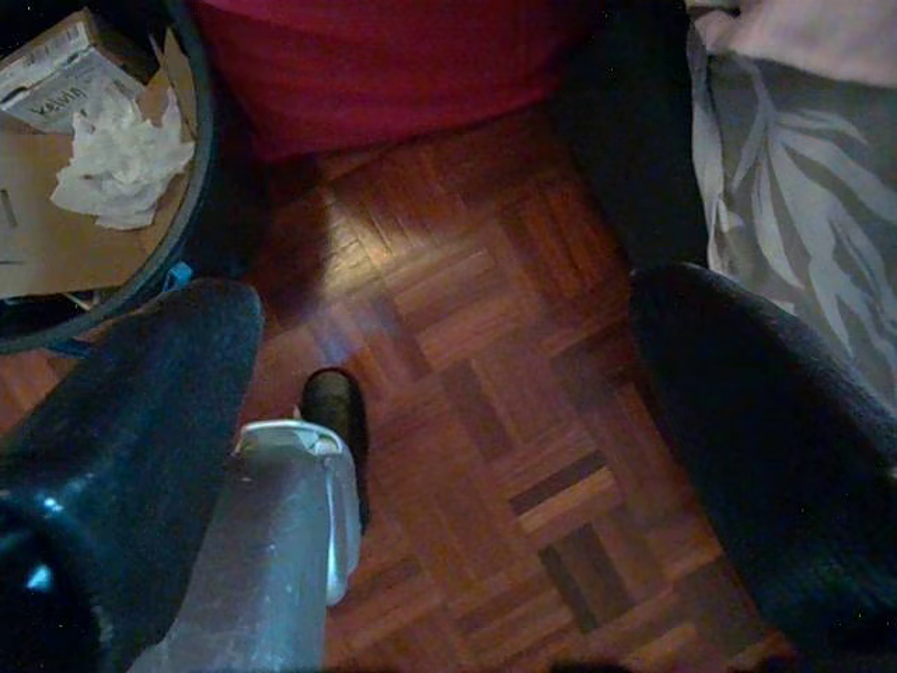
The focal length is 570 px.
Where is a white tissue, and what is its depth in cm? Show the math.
Location: (126, 160)
Edge pixels: (107, 227), (139, 111)
Size in pixels = √((139 − 107)² + (227 − 111)²) = 120 px
Real size ≈ 10.2 cm
Distance = focal length × real size / size in pixels = 570 × 10.2 / 120 = 48.5 cm
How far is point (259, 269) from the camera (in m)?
0.628
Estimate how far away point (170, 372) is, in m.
0.068
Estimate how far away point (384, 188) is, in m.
0.625
